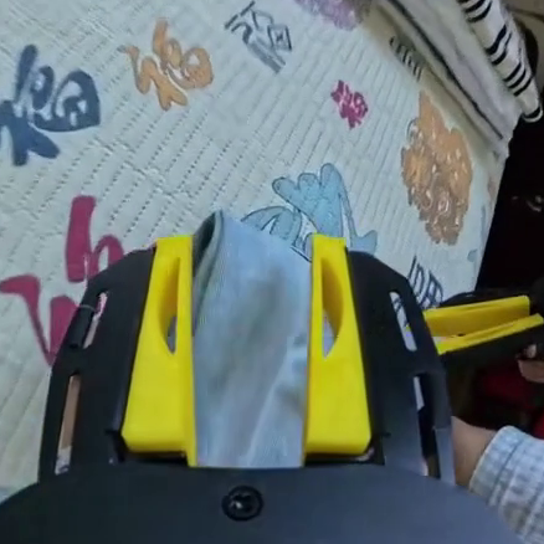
Is point [445, 180] at less than 0.6 meters from the camera?
[A] Yes
[B] No
[A] Yes
Is point [159, 6] at less than 0.09 meters from the camera?
[A] Yes
[B] No
[B] No
Is point [385, 63] at less than 0.2 meters from the camera?
[A] Yes
[B] No
[B] No
Is point [276, 0] at less than 0.16 meters from the camera?
[A] No
[B] Yes
[A] No
Is point [398, 195] at less than 0.1 meters from the camera?
[A] Yes
[B] No
[B] No
Is point [352, 435] at less than 0.04 meters from the camera?
[A] Yes
[B] No
[B] No
